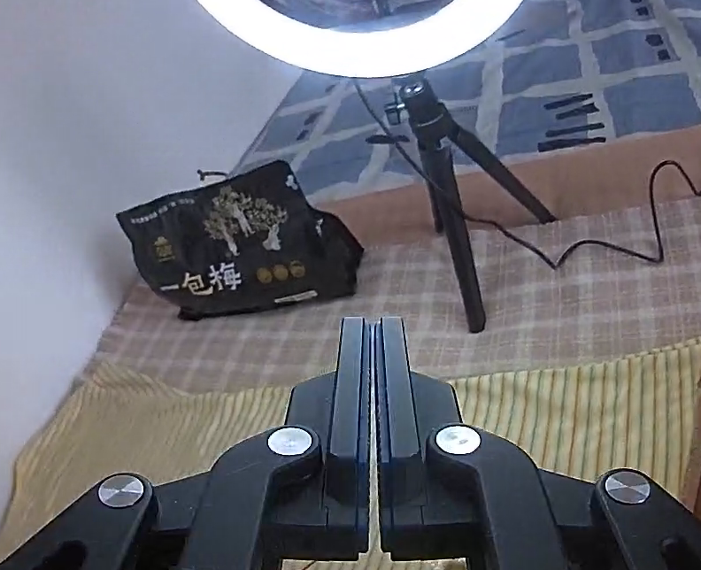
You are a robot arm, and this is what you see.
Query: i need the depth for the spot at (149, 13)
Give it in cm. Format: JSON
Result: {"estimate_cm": 75.1}
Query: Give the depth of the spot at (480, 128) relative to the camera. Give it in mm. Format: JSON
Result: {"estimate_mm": 659}
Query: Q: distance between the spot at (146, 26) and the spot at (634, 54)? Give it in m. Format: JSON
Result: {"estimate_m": 0.738}
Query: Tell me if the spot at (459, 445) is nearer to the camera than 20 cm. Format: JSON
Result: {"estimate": true}
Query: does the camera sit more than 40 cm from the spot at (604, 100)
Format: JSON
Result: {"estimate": true}
